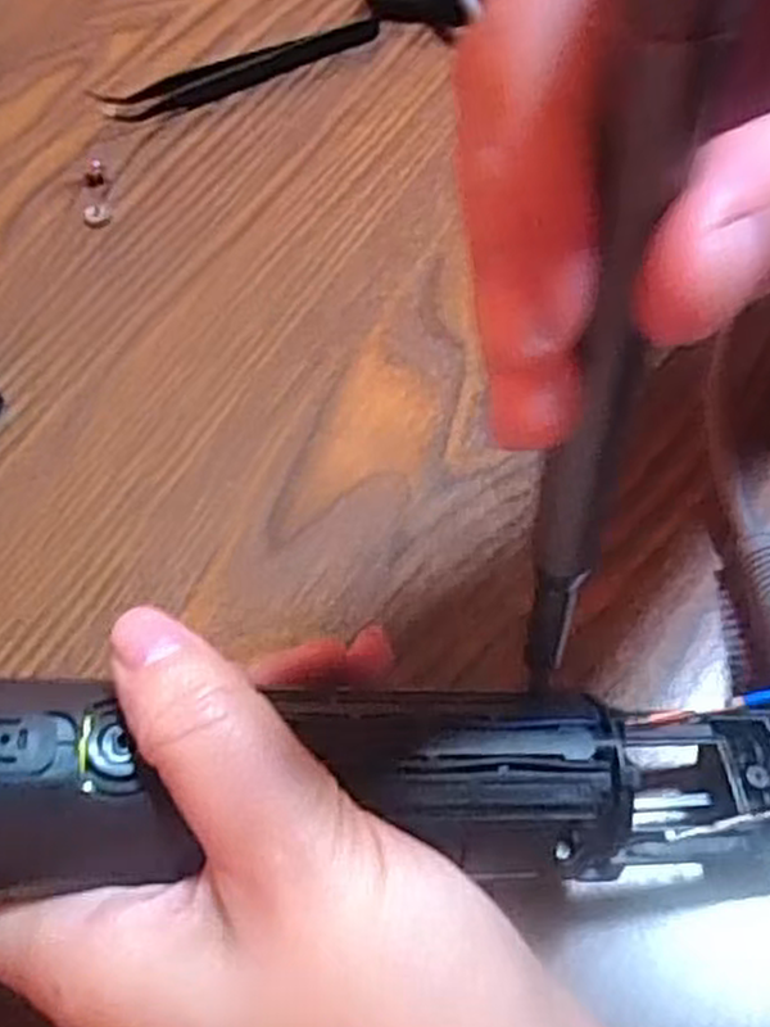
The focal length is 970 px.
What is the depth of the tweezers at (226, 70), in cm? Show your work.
Edges: (107, 115), (379, 30)
Physical size across the line of sight ≈ 11.1 cm
Size in the image = √((379 - 107)² + (115 - 30)²) = 285 px
Distance from the camera = focal length · physical size / size in the image = 970 · 11.1 / 285 = 37.8 cm
